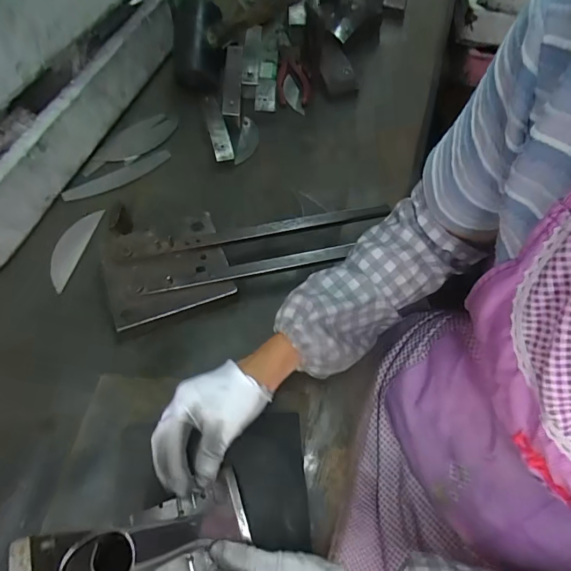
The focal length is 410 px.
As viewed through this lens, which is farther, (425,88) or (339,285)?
(425,88)

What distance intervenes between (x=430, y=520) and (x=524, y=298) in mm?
312

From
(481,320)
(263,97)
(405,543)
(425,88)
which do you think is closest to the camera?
(481,320)

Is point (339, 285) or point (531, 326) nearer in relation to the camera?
point (531, 326)

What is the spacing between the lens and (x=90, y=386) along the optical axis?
0.445 m

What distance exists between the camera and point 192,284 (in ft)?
1.522

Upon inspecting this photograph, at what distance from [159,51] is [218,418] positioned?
0.569 meters

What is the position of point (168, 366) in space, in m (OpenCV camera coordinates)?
(-0.129, 0.089, 0.450)

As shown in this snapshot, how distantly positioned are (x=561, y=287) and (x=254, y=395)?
255mm

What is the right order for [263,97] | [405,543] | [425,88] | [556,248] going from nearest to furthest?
[556,248] < [405,543] < [263,97] < [425,88]

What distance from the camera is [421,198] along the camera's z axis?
1.318ft

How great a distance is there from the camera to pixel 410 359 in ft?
1.511

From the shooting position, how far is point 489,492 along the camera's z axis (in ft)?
1.203

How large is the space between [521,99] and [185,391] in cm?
33.6

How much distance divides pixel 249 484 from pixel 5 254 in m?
0.402

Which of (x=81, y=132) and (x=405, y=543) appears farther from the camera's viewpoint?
(x=81, y=132)

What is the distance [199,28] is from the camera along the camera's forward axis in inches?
23.73

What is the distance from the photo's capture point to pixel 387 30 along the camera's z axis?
82.7 cm

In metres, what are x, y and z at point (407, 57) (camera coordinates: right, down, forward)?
(0.270, -0.504, 0.908)

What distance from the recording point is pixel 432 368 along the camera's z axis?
0.434 metres

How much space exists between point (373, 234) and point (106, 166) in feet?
1.310

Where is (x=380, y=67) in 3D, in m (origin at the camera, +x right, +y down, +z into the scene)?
(0.192, -0.441, 0.832)

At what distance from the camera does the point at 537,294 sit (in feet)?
0.812
